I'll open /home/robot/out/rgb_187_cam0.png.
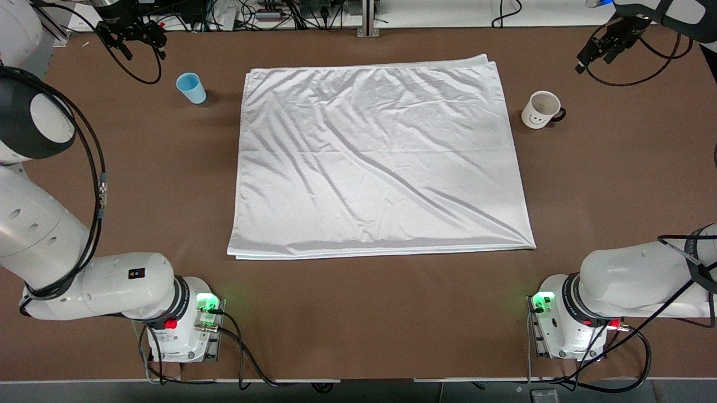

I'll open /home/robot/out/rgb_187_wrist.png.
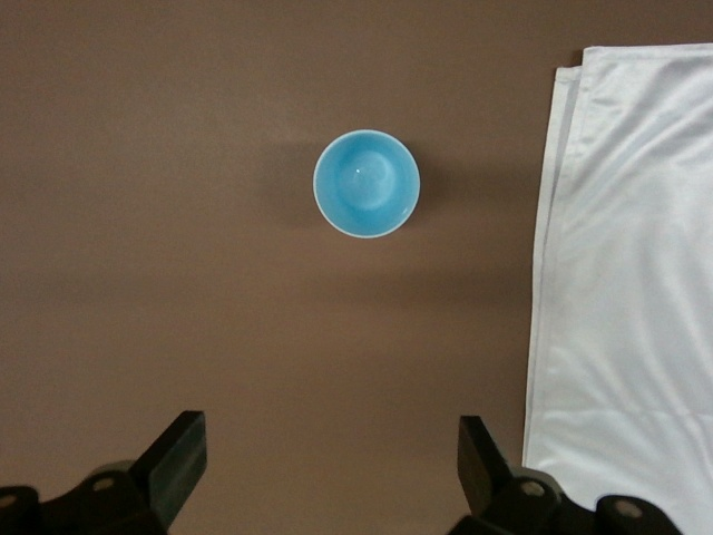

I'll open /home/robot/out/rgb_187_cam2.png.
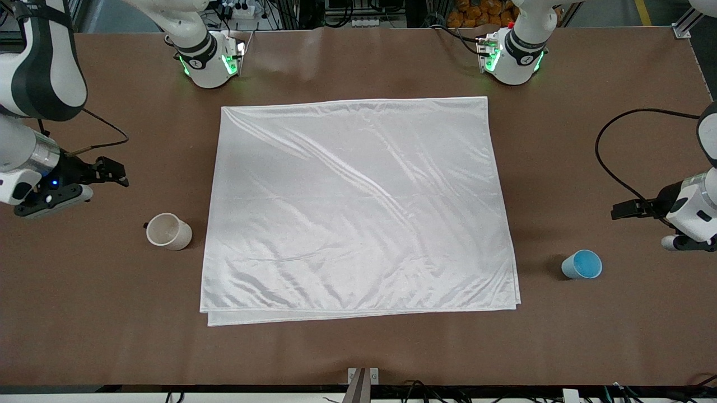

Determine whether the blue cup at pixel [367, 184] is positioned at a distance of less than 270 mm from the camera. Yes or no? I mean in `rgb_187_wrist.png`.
no
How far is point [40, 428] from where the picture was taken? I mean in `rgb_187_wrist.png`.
458 mm
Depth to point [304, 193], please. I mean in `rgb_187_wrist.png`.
395 mm
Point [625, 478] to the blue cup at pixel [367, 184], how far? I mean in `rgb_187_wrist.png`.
415 mm
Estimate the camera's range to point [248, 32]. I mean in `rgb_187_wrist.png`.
362 mm
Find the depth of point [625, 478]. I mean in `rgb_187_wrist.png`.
458 mm
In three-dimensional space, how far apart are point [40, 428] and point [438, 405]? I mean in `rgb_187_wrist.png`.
423 mm
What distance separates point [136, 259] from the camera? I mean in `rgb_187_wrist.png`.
411 mm
